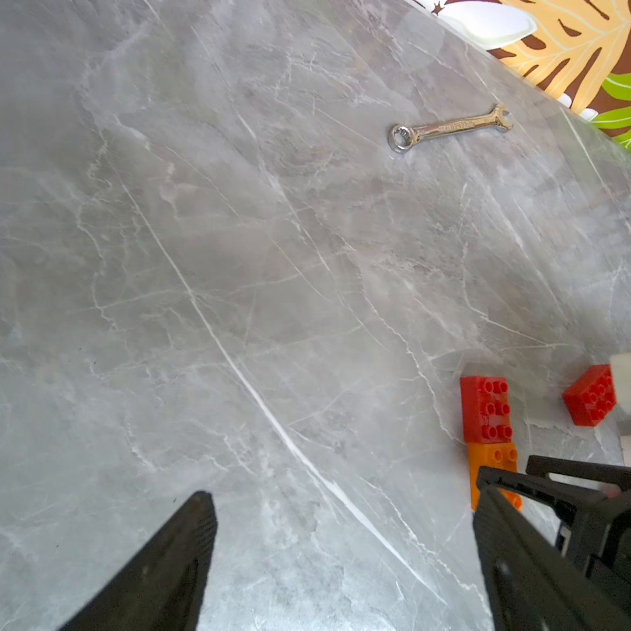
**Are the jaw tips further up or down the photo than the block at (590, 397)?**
down

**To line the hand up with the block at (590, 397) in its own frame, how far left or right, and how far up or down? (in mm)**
right by 229 mm, down by 127 mm

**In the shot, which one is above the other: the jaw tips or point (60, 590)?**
the jaw tips

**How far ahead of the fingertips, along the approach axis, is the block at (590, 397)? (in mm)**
198 mm

